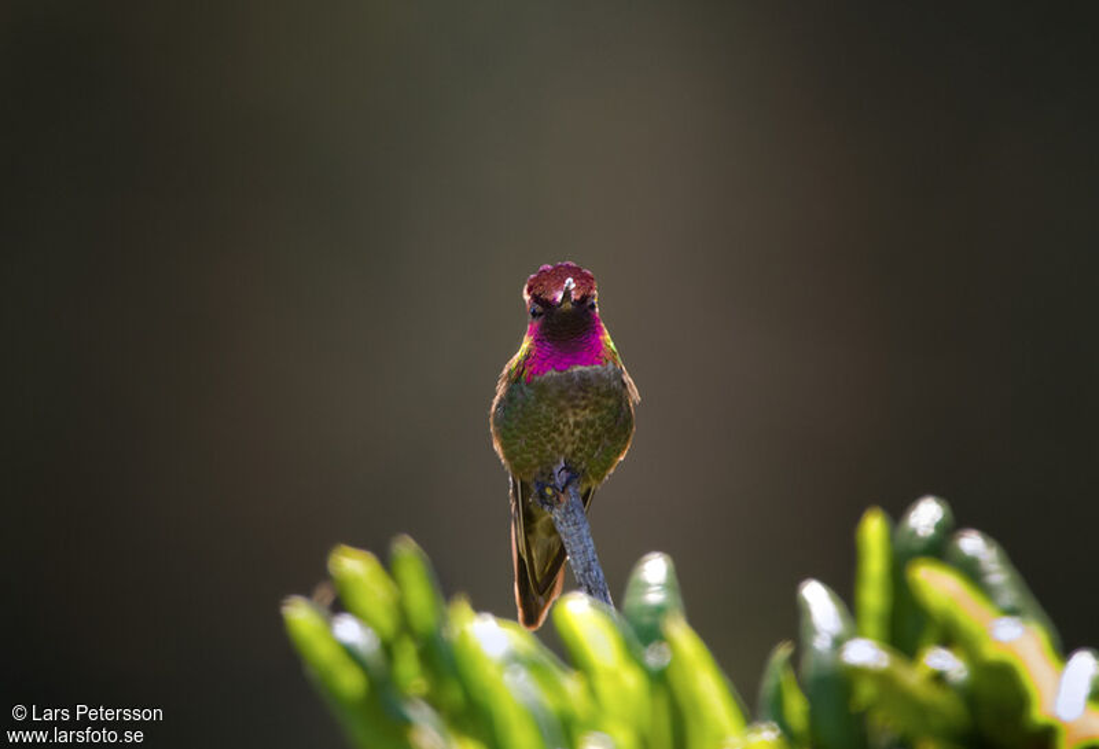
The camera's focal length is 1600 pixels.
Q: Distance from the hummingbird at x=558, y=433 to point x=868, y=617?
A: 0.143 meters
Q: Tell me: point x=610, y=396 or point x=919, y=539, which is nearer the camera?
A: point x=919, y=539
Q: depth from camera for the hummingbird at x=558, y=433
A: 0.363 meters
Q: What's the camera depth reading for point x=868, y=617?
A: 0.229 meters
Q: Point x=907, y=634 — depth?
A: 0.228 meters
